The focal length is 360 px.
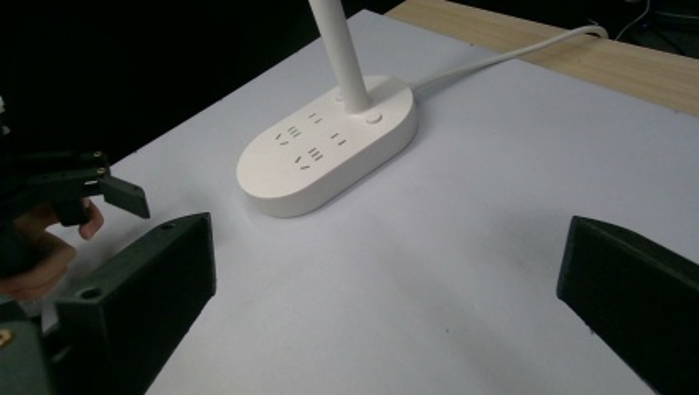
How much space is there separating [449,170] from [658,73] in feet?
0.686

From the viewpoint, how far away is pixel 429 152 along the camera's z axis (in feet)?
1.033

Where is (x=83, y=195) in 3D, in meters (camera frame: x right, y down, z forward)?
(-0.201, -0.002, 0.269)

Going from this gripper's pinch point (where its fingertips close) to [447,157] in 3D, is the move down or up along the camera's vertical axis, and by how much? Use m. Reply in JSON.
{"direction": "up", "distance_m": 0.041}

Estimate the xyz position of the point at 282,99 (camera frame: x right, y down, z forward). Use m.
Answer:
(-0.081, -0.120, 0.441)

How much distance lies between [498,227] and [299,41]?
44.2cm

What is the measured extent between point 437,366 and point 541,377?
5.4cm

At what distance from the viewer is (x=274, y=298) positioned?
269mm

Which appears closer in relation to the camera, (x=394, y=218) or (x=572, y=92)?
(x=394, y=218)

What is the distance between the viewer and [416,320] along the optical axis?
22.9 cm

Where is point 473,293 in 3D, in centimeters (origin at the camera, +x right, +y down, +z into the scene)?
(8.0, 6.2, 22.8)

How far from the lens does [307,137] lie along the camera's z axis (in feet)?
1.078

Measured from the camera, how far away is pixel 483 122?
319 millimetres

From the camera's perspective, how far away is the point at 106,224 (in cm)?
38.4

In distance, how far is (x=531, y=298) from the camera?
216 millimetres

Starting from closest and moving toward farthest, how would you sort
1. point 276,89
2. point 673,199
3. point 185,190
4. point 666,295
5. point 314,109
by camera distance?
point 666,295 < point 673,199 < point 314,109 < point 185,190 < point 276,89

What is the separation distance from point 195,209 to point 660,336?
0.361m

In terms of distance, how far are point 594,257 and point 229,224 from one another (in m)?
0.302

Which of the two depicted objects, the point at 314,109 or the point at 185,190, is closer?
the point at 314,109

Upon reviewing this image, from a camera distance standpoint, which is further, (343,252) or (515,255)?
(343,252)

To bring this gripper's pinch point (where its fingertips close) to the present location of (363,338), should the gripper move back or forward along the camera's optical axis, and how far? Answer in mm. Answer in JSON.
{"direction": "forward", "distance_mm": 119}

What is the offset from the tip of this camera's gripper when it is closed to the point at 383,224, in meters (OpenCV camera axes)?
(0.018, 0.015, 0.170)

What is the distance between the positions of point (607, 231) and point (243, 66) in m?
0.539

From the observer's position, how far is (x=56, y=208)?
0.895 ft

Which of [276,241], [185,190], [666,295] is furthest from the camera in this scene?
[185,190]

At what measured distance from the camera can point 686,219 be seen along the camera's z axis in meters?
0.217

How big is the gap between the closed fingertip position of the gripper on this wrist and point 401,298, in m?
0.144
